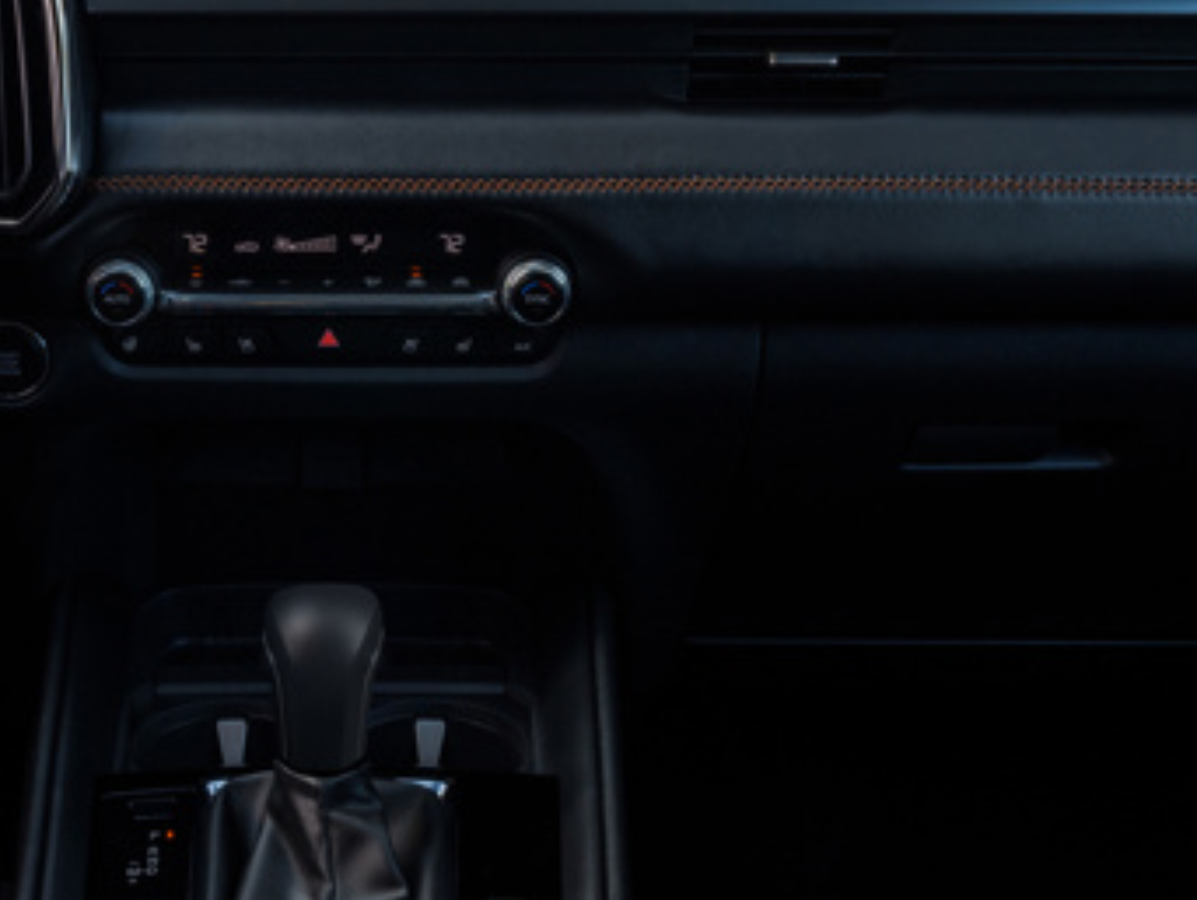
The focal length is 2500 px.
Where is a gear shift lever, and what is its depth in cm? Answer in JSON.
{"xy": [327, 817], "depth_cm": 108.4}
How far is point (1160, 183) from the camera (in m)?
1.108
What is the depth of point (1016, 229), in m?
1.115
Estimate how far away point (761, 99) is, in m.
1.105
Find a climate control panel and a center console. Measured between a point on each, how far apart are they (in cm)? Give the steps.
Climate control panel: pixel (330, 292), depth ≈ 111.8 cm
Center console: pixel (330, 859), depth ≈ 107.5 cm
Offset in the image plane ≈ 24.8 cm
Depth offset = 111.8 − 107.5 = 4.3 cm
Total distance = √(offset in the image plane² + depth offset²) = √(24.8² + 4.3²) = 25.2 cm
